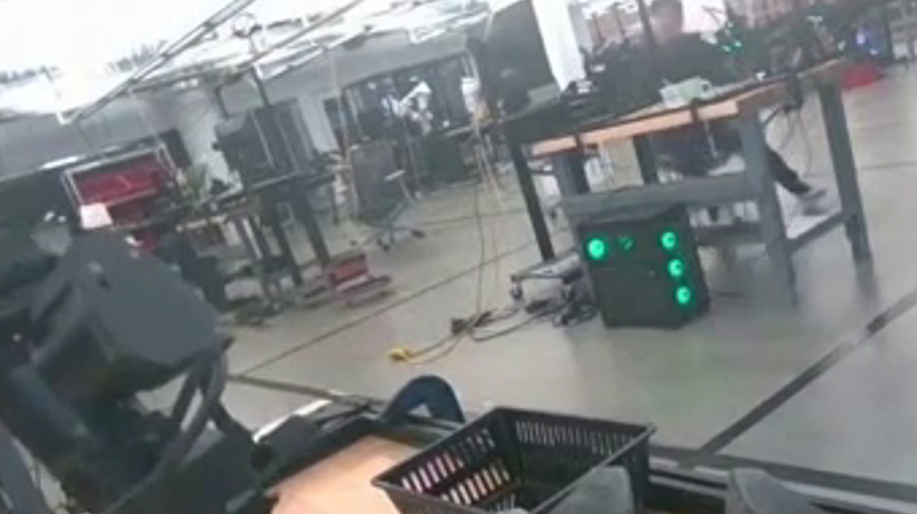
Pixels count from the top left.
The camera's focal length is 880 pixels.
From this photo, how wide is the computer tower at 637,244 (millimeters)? 512 millimeters
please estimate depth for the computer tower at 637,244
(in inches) 150.8 inches
